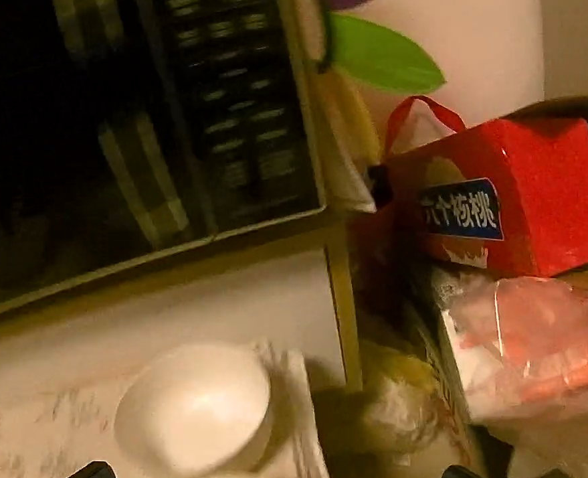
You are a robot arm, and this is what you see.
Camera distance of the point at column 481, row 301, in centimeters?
36.6 cm.
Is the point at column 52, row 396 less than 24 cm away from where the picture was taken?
No.
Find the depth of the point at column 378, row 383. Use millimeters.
582 mm.
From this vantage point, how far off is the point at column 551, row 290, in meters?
0.297 m.
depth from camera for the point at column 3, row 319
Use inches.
14.7 in.
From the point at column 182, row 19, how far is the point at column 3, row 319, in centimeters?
29.0 cm.
